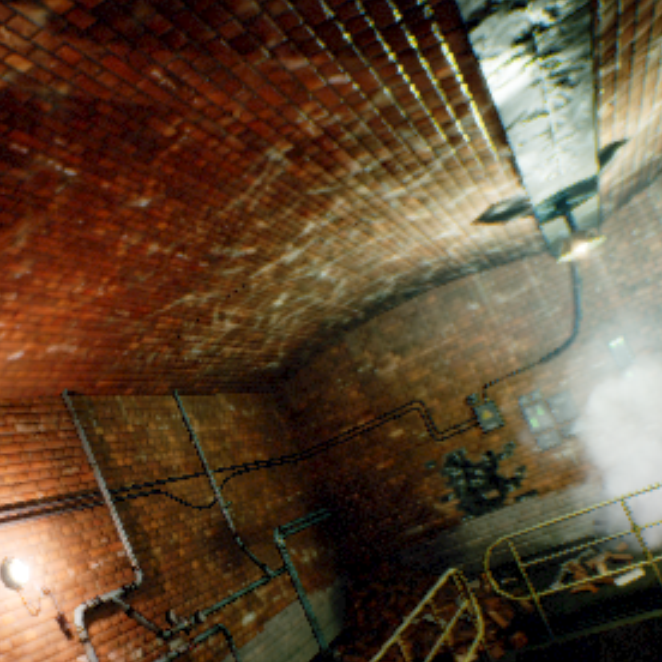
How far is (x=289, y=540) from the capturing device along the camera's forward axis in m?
10.5

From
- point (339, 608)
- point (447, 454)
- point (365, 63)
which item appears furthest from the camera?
point (447, 454)

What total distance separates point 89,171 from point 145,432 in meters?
4.36

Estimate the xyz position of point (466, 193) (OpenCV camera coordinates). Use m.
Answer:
(1.10, -1.12, 7.65)

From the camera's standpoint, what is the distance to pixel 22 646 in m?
5.16

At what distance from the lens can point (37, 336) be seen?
19.9 ft

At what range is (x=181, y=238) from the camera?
610cm

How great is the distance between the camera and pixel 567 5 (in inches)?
181

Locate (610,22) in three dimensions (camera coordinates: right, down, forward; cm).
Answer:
(157, -174, 558)

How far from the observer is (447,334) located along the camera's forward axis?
39.1 ft

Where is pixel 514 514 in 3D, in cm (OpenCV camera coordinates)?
(255, 268, 1142)

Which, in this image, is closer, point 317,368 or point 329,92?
point 329,92

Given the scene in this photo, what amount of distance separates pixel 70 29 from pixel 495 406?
29.7ft

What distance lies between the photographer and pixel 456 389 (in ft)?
38.8

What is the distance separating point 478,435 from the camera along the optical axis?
11666 mm

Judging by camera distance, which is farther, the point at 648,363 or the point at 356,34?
the point at 648,363

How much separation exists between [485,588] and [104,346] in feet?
22.9

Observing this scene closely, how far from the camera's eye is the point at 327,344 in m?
12.2

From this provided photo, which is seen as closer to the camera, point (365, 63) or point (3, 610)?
point (365, 63)

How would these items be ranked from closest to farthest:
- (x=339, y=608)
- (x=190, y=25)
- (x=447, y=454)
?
1. (x=190, y=25)
2. (x=339, y=608)
3. (x=447, y=454)

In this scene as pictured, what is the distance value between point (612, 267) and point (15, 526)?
337 inches

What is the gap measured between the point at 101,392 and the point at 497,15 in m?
5.15

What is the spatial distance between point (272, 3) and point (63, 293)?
287 centimetres
